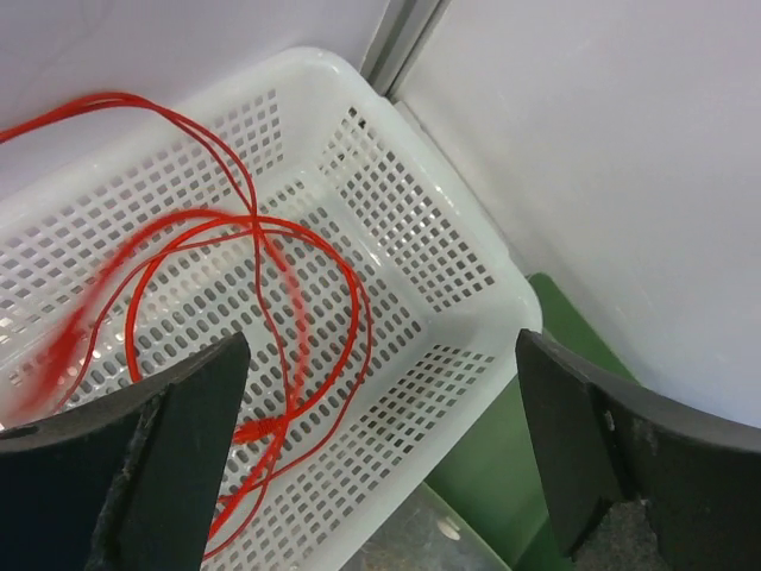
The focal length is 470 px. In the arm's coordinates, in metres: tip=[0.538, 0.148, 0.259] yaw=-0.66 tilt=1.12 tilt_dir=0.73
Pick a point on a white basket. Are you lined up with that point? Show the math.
White basket: pixel (339, 165)
Spot straight below the gripper: (285, 370)
Gap right in the picture ≈ 0.033 m
Gap up in the picture ≈ 0.161 m
Picture right, in the arm's axes = (cos(yaw), sin(yaw)) = (cos(-0.66), sin(-0.66)) = (0.790, -0.613)
Picture up, in the arm's axes = (-sin(yaw), cos(yaw)) = (0.613, 0.790)
Move = gap right × picture right + gap up × picture up = 0.033 × (0.790, -0.613) + 0.161 × (0.613, 0.790) = (0.125, 0.107) m
New position = tip + move = (0.538, 0.148) + (0.125, 0.107) = (0.663, 0.255) m
Distance to move = √(0.125² + 0.107²) = 0.165 m
Lined up (within 0.02 m)? 0.165 ≥ 0.02, so no
